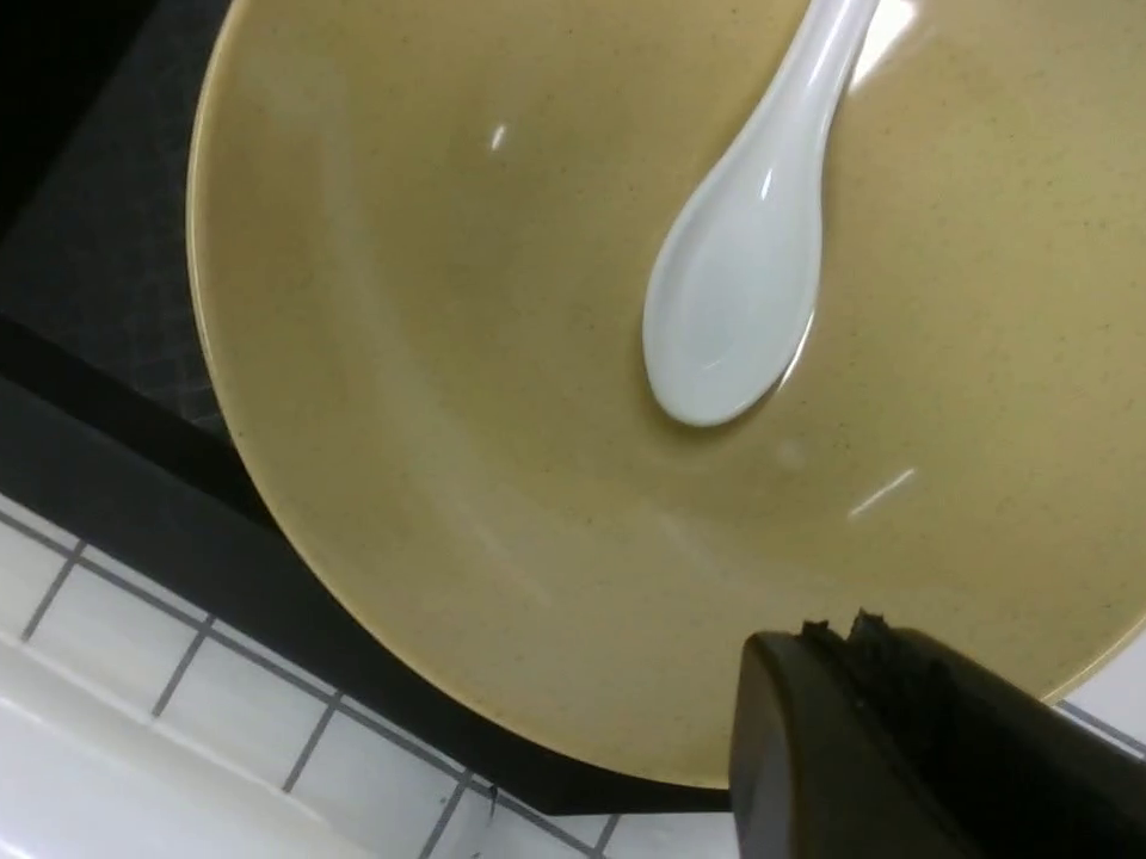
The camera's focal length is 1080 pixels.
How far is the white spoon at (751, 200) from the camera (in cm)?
26.3
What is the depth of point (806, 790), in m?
0.09
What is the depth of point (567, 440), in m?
0.27
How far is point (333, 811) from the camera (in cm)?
28.3
